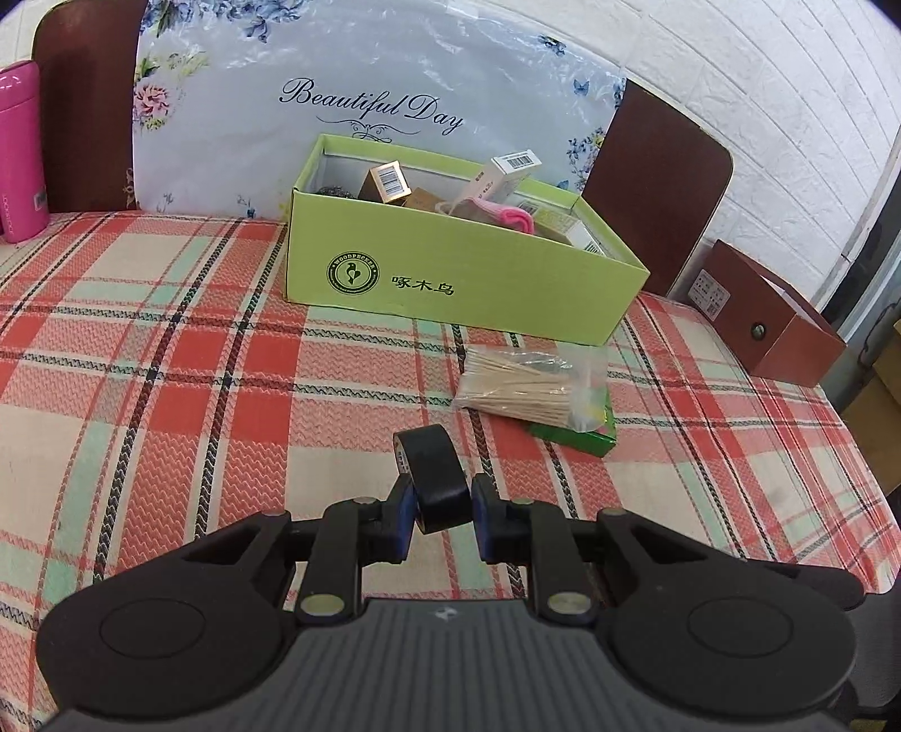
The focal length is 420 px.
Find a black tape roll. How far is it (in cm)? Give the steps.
Location: (423, 451)
Opposite edges: (416, 428), (450, 527)
Size in the image = sqrt((450 - 416)^2 + (527 - 428)^2) = 105 px
Real size: about 4.0 cm
Distance = focal length * real size / size in the image = 420 * 4.0 / 105 = 16.0 cm
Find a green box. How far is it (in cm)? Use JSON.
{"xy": [358, 255], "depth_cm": 26.9}
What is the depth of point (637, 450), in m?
0.296
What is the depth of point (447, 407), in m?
0.264
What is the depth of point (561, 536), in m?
0.085
